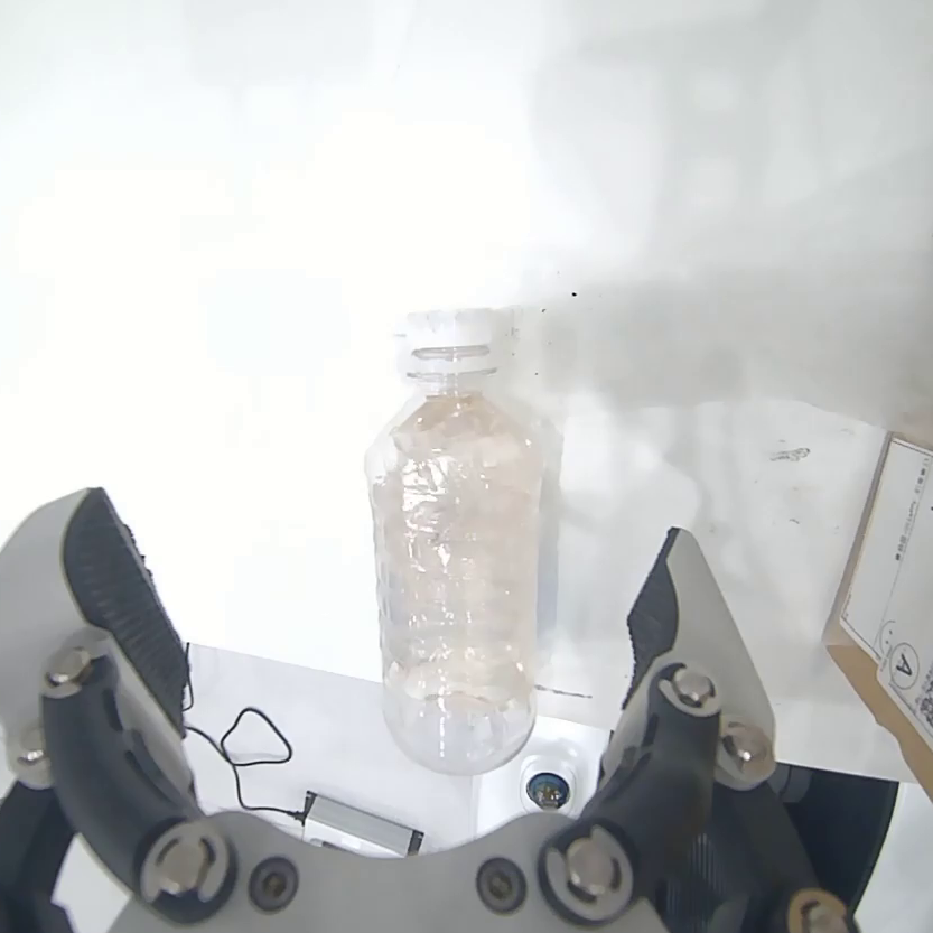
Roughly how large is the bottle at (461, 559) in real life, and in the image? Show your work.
Real span ≈ 18.9 cm
Opposite edges: (444, 311), (476, 772)
Span in pixels = sqrt((476 - 444)^2 + (772 - 311)^2) = 462 px
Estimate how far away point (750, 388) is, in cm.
19.3
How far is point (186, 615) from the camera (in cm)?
31.0
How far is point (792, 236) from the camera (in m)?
0.172
